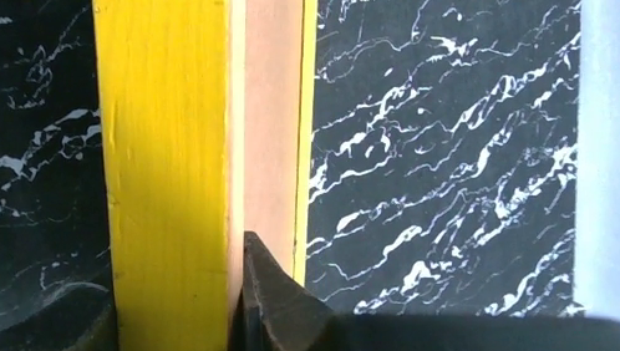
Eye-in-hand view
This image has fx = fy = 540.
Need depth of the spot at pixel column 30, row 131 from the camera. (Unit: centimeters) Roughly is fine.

30 centimeters

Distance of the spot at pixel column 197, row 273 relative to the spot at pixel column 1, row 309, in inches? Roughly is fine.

11 inches

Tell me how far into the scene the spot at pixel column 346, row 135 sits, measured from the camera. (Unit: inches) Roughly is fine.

18 inches

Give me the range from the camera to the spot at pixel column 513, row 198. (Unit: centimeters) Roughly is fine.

65 centimeters

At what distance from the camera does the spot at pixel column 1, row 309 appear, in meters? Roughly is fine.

0.31 meters

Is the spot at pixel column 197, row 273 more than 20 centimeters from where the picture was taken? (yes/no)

no

